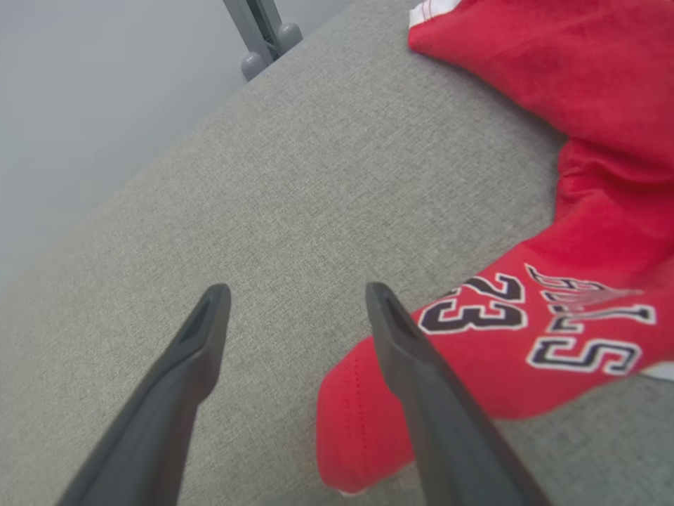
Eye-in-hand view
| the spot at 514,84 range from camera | 18.5 centimetres |
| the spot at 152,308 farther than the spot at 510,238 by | 4.6 centimetres |
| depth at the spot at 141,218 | 26.9 centimetres |
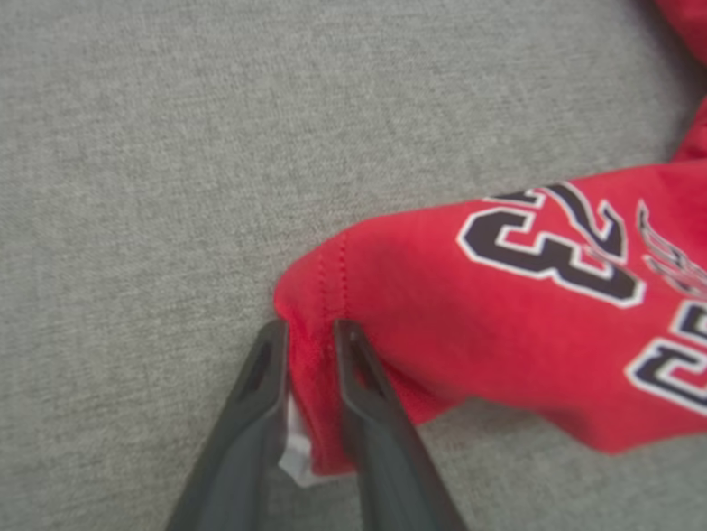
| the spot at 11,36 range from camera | 12.7 centimetres |
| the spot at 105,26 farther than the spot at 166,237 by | 2.7 centimetres |
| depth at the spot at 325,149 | 12.7 centimetres |
